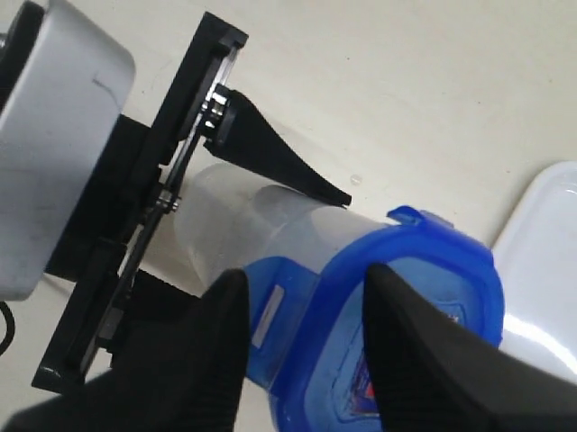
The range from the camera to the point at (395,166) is 11.1 in.
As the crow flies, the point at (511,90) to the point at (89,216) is 10.1 in.
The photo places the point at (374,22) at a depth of 11.2 in.
